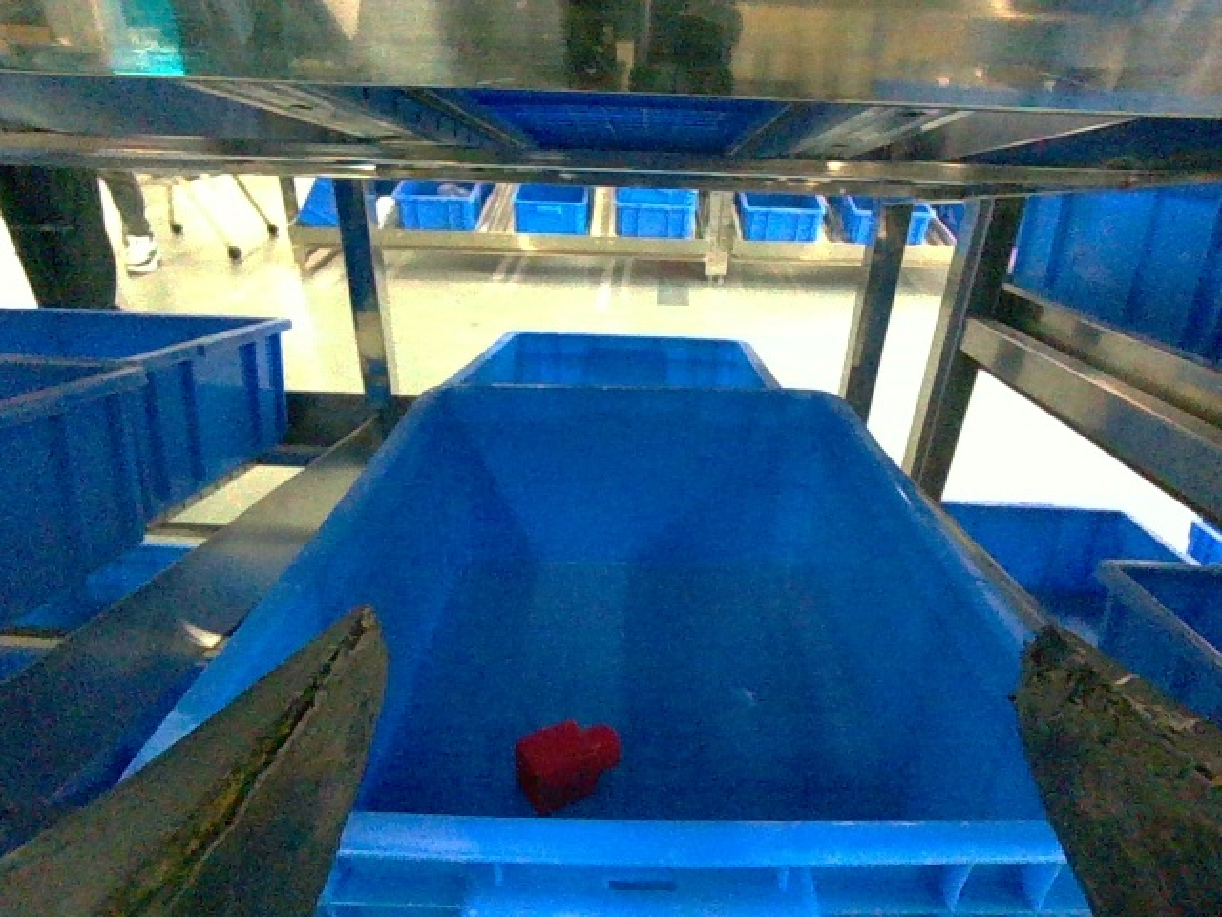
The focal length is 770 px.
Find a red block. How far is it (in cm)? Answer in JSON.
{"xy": [566, 759], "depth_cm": 42.3}
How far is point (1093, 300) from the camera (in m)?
0.807
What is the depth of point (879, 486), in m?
0.486
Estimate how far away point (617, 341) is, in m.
1.051
